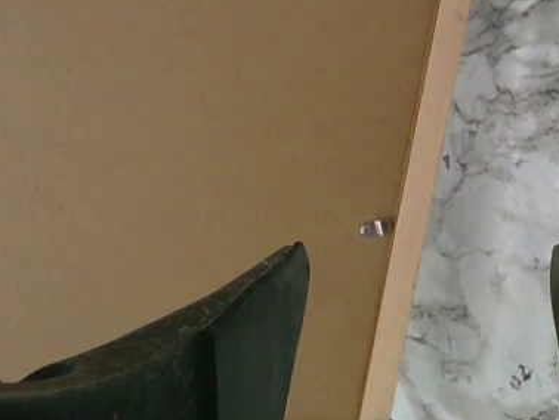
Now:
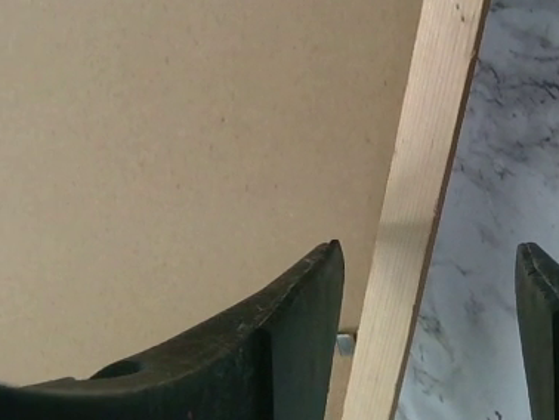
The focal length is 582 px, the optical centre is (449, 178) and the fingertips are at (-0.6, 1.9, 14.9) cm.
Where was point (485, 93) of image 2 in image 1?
[503, 109]
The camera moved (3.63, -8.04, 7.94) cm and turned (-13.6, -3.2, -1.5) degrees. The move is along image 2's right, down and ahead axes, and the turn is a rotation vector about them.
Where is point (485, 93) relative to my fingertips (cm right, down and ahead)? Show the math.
Match in image 1: (503, 109)
Lens distortion: small
Without the rotation = (503, 109) rotated by (13.6, 3.2, 1.5) degrees = (544, -37)
Parallax in y = -37 - 93 = -130 px
Pixels from centre = -37 - 178 = -215 px
Depth = (focal length * move down - pixels from centre * move ahead) / parallax = (582 * (-8.04) - (-215) * 7.94) / (-130) = (-4679.28 - (-1707.1)) / (-130) = -2972.18 / (-130) = 22.9 cm
Right of the camera = (x - centre x) * depth / focal length = (485 - 449) * 22.9 / 582 = 1.4 cm
Down from the camera = (y - centre y) * depth / focal length = (93 - 178) * 22.9 / 582 = -3.3 cm
From the fingertips = (right, down, depth) - fingertips = (1.4, -3.3, 22.9) - (-0.6, 1.9, 14.9) = (2.0, -5.2, 8.0) cm
Would closing now pinch that exact spot? no
